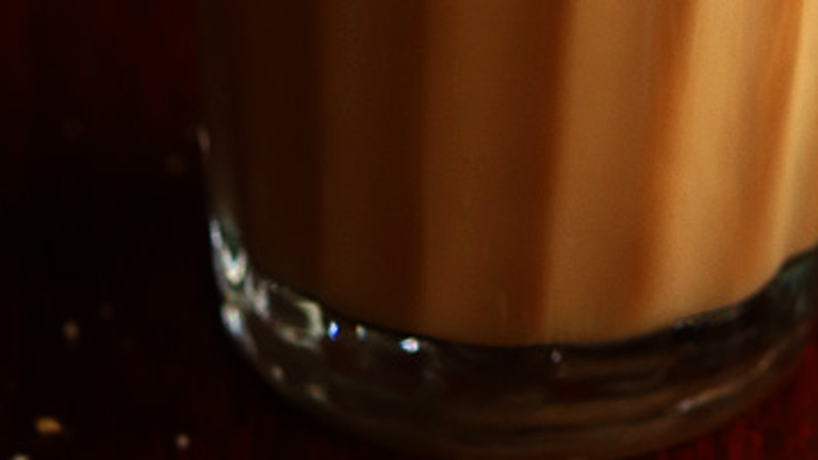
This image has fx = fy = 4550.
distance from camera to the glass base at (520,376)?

About 13.5 in

